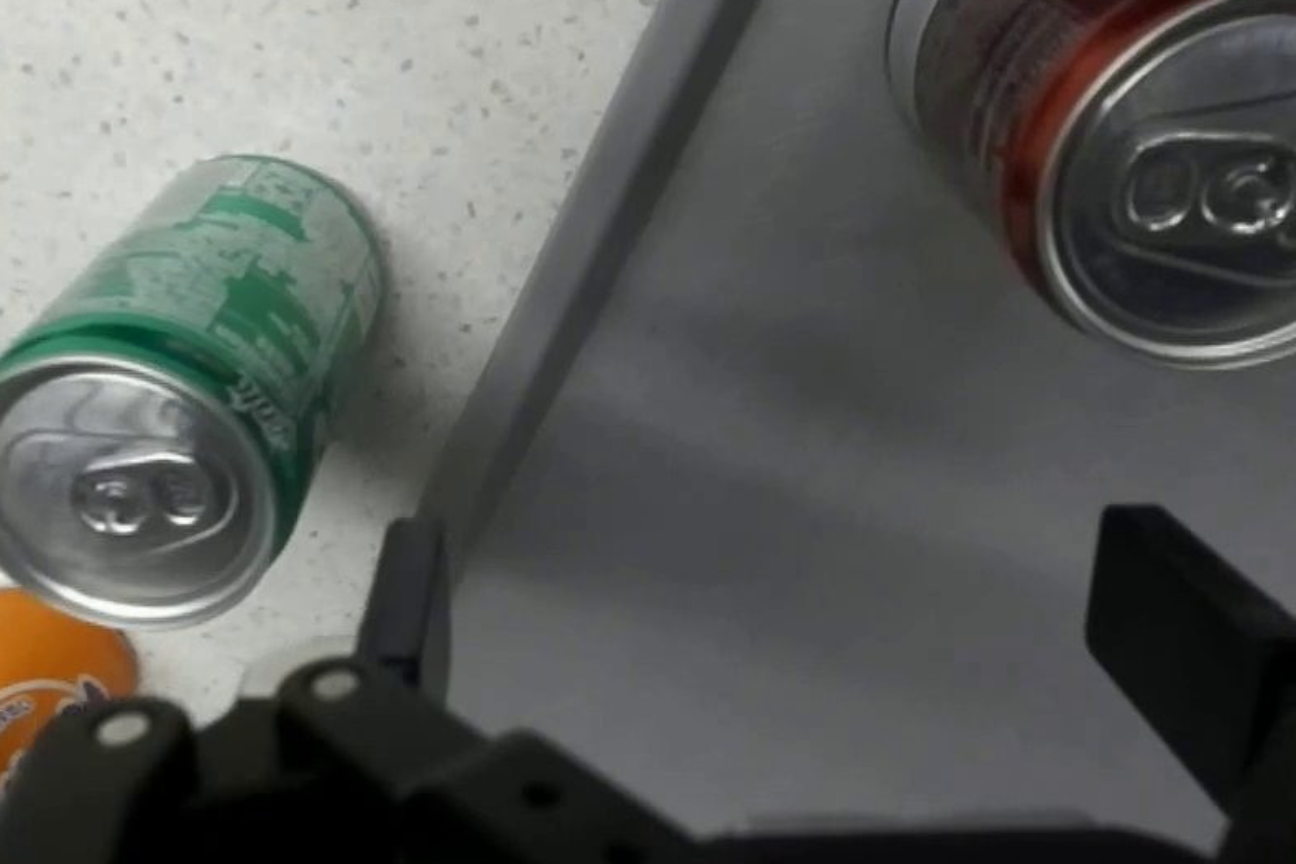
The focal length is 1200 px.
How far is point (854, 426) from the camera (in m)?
0.300
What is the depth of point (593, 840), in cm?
8.4
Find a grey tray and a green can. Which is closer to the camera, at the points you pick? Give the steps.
Grey tray: pixel (792, 452), depth ≈ 30.5 cm
Green can: pixel (143, 436), depth ≈ 19.2 cm
Compare the depths: 19.2 < 30.5
Closer to the camera: green can
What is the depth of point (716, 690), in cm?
34.6
